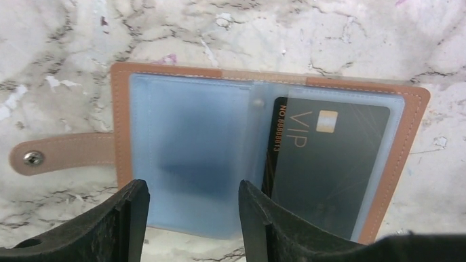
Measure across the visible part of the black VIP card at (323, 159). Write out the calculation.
Physical size ≈ 6.1 cm
Opposite edges: (269, 142), (370, 174)
Size in the image = √((370 - 269)² + (174 - 142)²) = 106 px
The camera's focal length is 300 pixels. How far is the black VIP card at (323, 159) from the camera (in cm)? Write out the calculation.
Depth = focal length · physical size / size in the image = 300 · 6.1 / 106 = 17.3 cm
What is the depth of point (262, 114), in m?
0.158
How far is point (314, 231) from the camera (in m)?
0.082
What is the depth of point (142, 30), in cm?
14.9
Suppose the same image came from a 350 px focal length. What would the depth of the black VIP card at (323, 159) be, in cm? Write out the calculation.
Depth = focal length · physical size / size in the image = 350 · 6.1 / 106 = 20.1 cm
